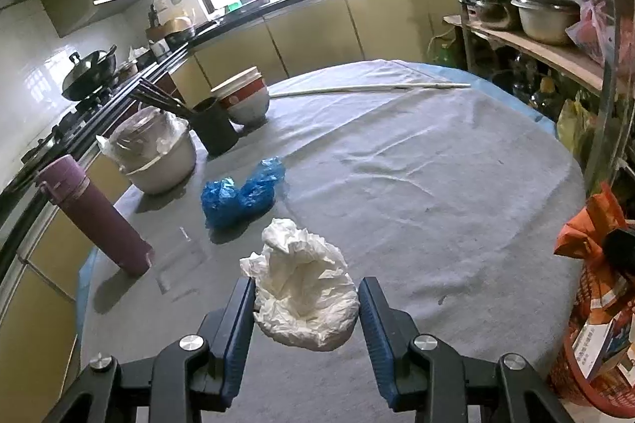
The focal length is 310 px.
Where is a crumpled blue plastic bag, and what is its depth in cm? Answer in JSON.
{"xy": [242, 197], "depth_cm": 41.6}
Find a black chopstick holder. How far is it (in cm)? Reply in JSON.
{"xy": [212, 123], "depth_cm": 58.0}
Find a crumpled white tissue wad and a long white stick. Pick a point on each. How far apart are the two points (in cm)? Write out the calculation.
Crumpled white tissue wad: at (305, 299), depth ≈ 11.0 cm
Long white stick: at (370, 87), depth ≈ 59.6 cm
Offset in the image plane ≈ 31.2 cm
Depth offset = 59.6 - 11.0 = 48.6 cm
Total distance = √(offset in the image plane² + depth offset²) = √(31.2² + 48.6²) = 57.8 cm
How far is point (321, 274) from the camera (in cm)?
11.2
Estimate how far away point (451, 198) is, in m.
0.331
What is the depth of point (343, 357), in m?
0.250
